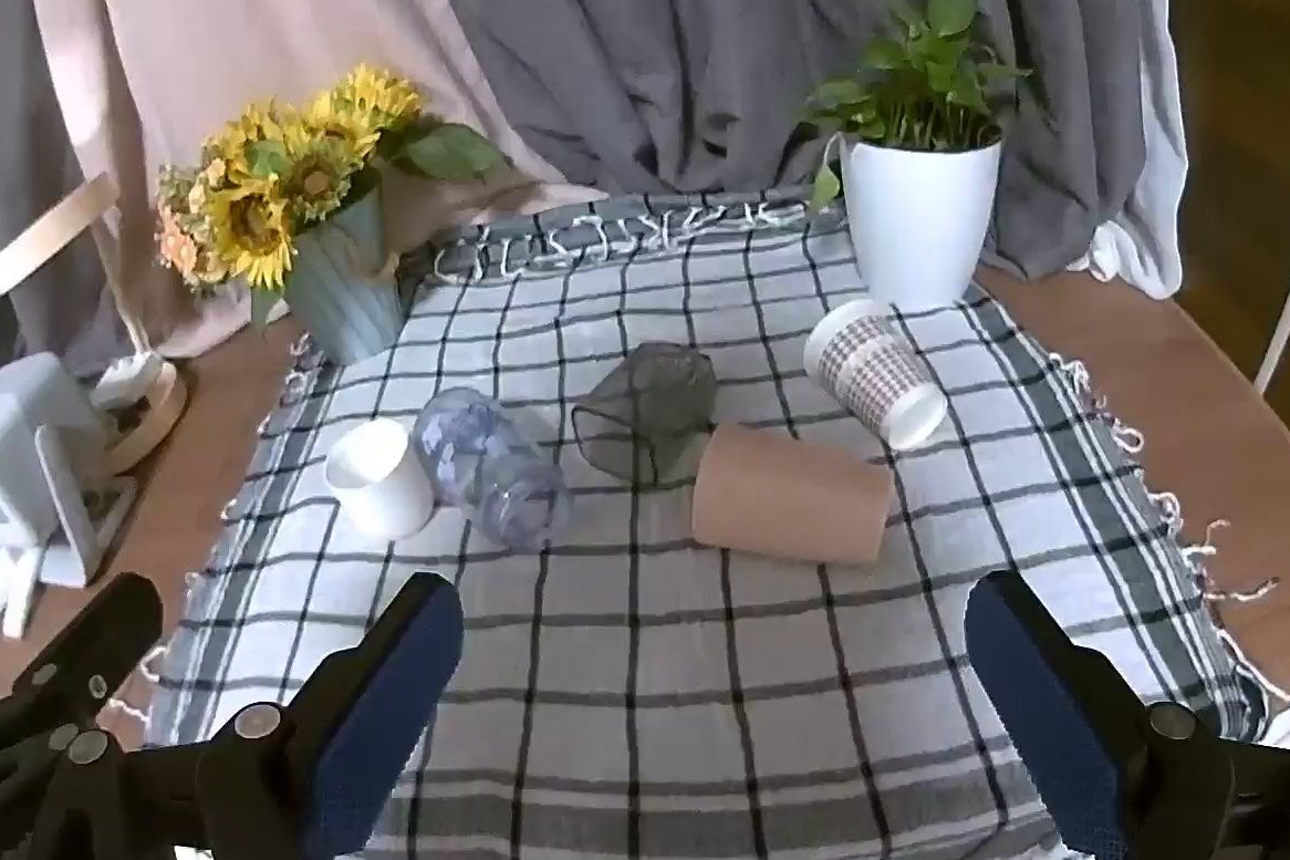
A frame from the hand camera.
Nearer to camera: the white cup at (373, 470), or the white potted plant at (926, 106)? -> The white cup is nearer the lens.
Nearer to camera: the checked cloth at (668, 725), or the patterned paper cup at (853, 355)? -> The checked cloth is nearer the lens.
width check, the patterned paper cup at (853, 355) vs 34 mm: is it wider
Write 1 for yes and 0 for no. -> 1
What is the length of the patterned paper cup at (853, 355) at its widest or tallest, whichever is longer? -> Looks like 109 mm.
